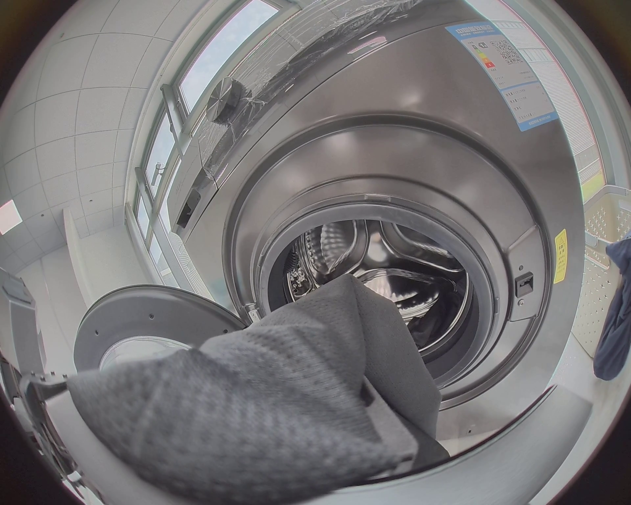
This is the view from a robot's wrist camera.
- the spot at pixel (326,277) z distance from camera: 549mm
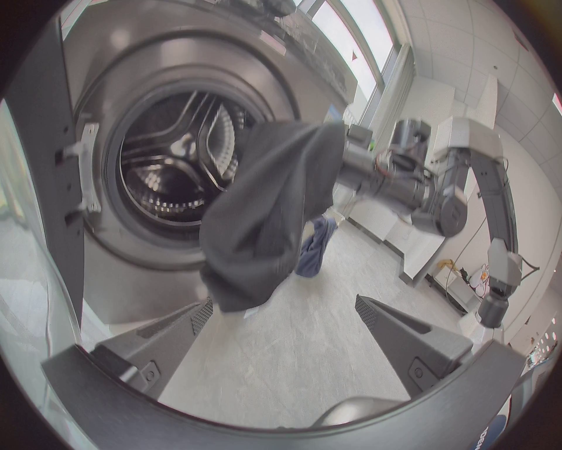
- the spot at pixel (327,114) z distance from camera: 296mm
